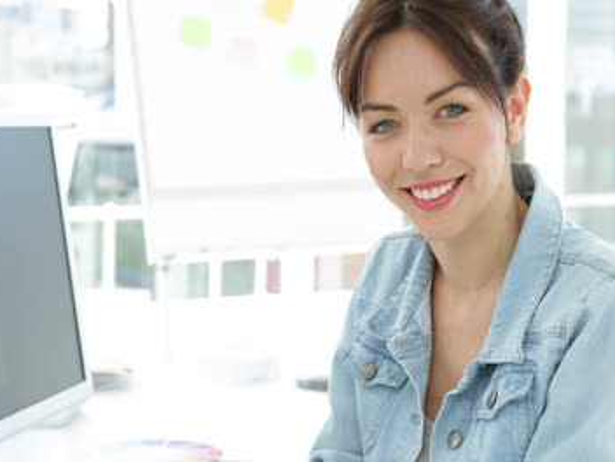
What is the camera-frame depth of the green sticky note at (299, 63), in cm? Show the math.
Opposite edges: (301, 47), (301, 76)
Physical span across the line of sight ≈ 7.1 cm
Span in the image = 76 − 47 = 29 px
Focal length ≈ 960 px
Distance from the camera = focal length × physical span / span in the image = 960 × 7.1 / 29 = 235.0 cm
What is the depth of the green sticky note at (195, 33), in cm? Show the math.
Opposite edges: (195, 15), (195, 47)
Physical span across the line of sight ≈ 7.3 cm
Span in the image = 47 − 15 = 32 px
Distance from the camera = focal length × physical span / span in the image = 960 × 7.3 / 32 = 219.0 cm
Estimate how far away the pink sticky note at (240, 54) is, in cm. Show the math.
Opposite edges: (227, 52), (257, 52)
Physical span across the line of sight ≈ 7.2 cm
Span in the image = 257 − 227 = 30 px
Distance from the camera = focal length × physical span / span in the image = 960 × 7.2 / 30 = 230.4 cm
